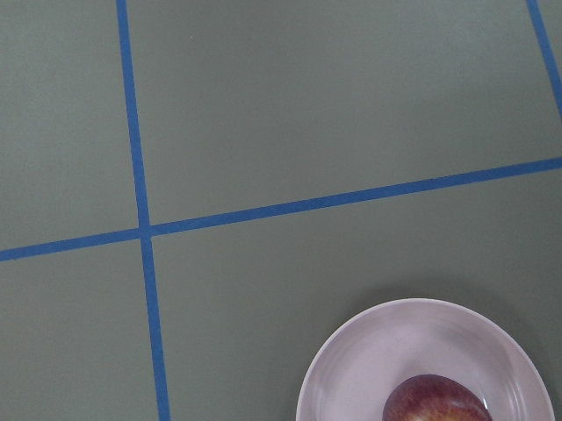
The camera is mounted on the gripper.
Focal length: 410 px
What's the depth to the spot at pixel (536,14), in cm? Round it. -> ~39 centimeters.
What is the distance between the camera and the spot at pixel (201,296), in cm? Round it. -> ~37 centimeters.
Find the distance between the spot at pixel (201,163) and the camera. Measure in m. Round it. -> ~0.39 meters.
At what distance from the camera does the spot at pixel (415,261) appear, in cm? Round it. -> ~36 centimeters.
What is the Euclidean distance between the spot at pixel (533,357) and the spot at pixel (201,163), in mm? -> ~339 millimeters.
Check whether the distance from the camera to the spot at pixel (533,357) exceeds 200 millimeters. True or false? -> True.
